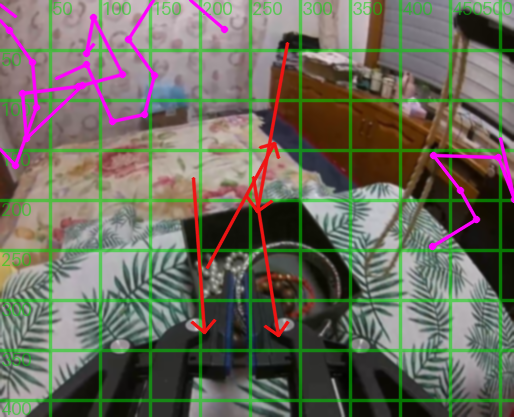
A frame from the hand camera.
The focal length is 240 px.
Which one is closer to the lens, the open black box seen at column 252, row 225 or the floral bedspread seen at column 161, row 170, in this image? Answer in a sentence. The open black box is nearer the lens.
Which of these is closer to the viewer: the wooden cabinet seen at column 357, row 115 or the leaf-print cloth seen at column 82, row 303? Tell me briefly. Looks like the leaf-print cloth.
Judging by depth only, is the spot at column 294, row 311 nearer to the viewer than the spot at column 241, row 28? Yes.
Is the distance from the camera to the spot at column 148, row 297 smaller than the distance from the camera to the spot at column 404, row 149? Yes.
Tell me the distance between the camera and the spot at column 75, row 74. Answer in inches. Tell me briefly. 47.5 inches, roughly.
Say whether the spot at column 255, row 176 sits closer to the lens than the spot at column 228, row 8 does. Yes.
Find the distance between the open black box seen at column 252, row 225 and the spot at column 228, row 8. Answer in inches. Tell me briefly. Somewhere around 79.6 inches.
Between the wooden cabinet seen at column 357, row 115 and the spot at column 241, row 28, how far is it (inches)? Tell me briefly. Looks like 46.7 inches.
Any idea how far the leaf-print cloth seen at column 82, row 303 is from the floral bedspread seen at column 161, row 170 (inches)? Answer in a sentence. The distance is about 30.6 inches.
